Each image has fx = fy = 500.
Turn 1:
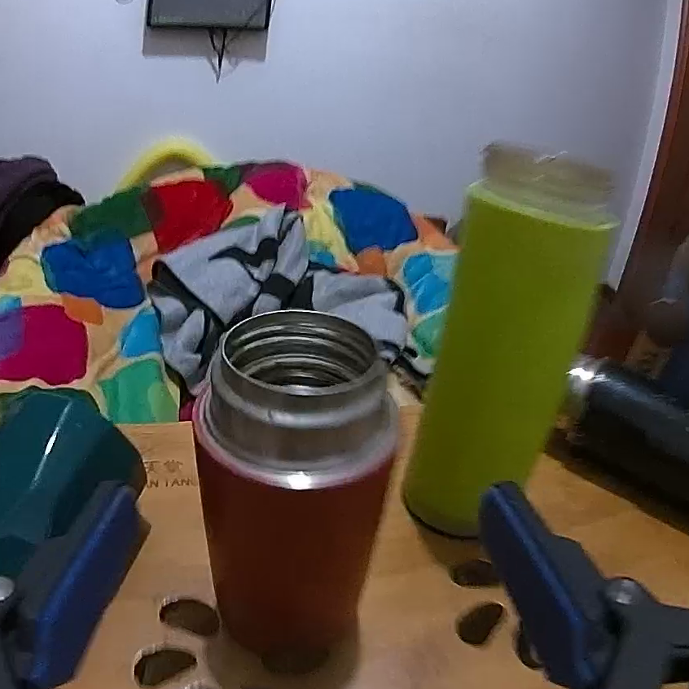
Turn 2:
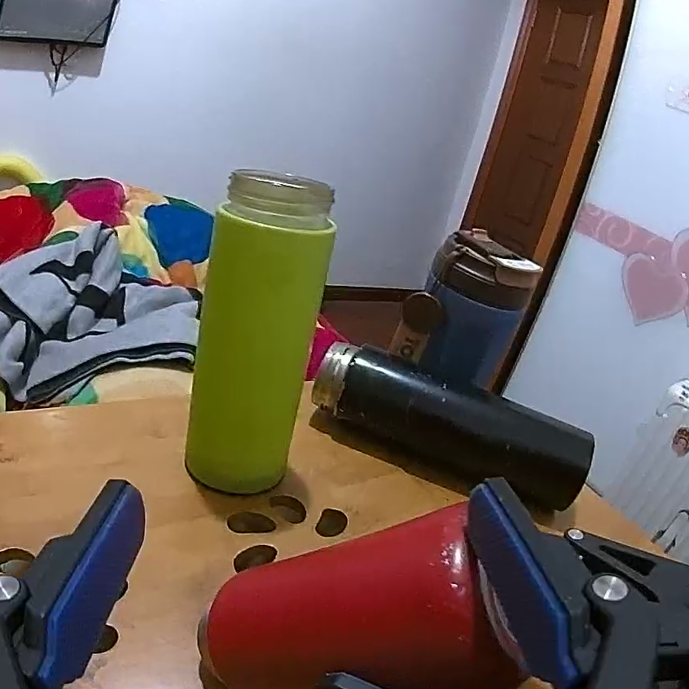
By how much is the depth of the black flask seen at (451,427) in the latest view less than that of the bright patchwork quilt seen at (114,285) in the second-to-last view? 0.352 m
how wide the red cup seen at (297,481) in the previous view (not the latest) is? ~0.054 m
